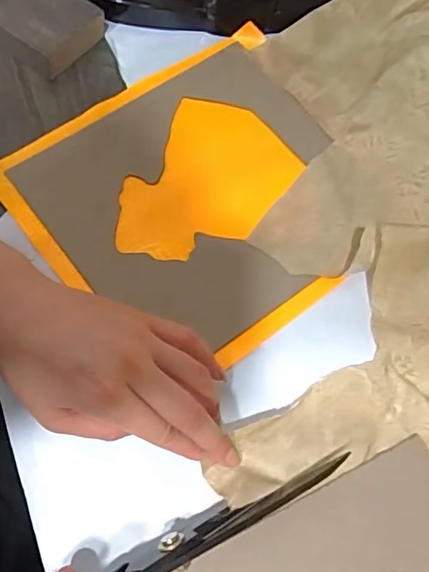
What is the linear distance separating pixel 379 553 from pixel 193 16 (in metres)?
0.425

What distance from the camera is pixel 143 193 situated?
0.385 m

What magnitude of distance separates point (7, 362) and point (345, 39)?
394 mm

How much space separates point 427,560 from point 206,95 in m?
0.365

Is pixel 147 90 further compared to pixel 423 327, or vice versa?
pixel 147 90

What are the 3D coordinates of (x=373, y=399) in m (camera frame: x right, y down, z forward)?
(0.096, 0.078, 0.351)

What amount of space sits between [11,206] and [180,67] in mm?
190

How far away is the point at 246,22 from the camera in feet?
1.475

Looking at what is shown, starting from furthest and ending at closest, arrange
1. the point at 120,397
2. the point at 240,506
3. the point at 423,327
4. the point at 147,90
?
1. the point at 147,90
2. the point at 423,327
3. the point at 240,506
4. the point at 120,397

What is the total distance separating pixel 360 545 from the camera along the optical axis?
31.3cm

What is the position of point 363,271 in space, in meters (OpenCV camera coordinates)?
(0.098, -0.007, 0.388)

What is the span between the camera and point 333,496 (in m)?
0.320

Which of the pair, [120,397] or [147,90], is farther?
[147,90]

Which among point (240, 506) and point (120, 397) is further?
point (240, 506)

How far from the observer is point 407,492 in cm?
33.3

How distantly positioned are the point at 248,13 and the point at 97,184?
0.197m

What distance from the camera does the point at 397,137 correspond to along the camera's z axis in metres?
0.439

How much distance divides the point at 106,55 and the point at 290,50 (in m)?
0.156

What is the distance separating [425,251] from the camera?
37.9cm

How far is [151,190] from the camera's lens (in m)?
0.388

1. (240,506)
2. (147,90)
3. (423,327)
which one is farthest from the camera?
(147,90)

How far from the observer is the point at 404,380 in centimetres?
36.4

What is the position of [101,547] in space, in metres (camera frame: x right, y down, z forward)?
(-0.070, 0.157, 0.278)
